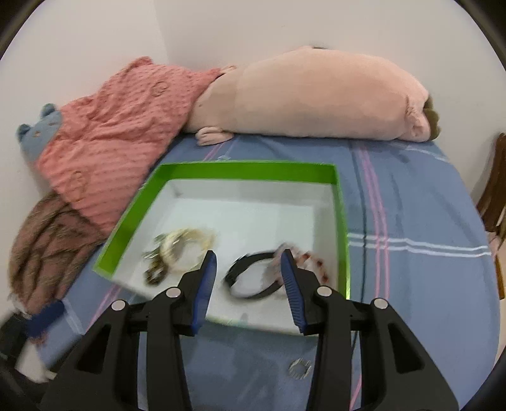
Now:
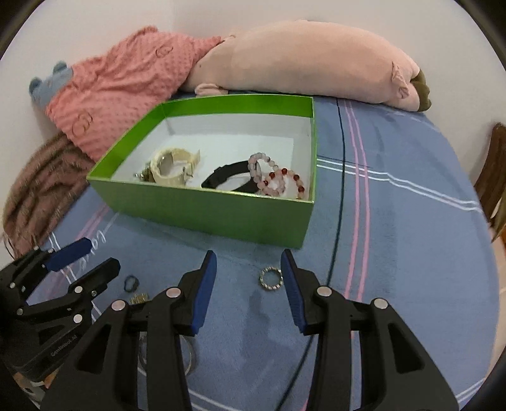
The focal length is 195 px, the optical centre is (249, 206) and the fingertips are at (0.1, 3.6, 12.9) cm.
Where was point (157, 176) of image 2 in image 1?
[172, 262]
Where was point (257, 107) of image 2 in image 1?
[272, 174]
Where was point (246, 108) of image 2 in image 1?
[260, 175]
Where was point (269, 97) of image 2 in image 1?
[286, 164]
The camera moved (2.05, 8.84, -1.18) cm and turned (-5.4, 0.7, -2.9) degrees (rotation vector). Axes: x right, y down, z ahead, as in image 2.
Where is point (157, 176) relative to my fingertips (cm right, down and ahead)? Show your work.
Match in image 1: (172, 262)
Lens distortion: too large to triangulate
Depth by eye ≈ 23.6 cm
Right of the camera ≈ -12.3 cm
Down from the camera ≈ -4.0 cm
From the fingertips = (right, down, depth) - fingertips = (-12.3, -4.0, 23.6) - (0.1, 3.6, 12.9) = (-12.4, -7.6, 10.7) cm
Between the fingers? no
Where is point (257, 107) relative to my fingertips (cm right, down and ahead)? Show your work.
Match in image 1: (272, 174)
Lens distortion: too large to triangulate
Depth by eye ≈ 27.8 cm
Right of the camera ≈ 1.3 cm
Down from the camera ≈ -15.6 cm
From the fingertips = (right, down, depth) - fingertips = (1.3, -15.6, 27.8) - (0.1, 3.6, 12.9) = (1.2, -19.2, 14.9) cm
Between the fingers? no
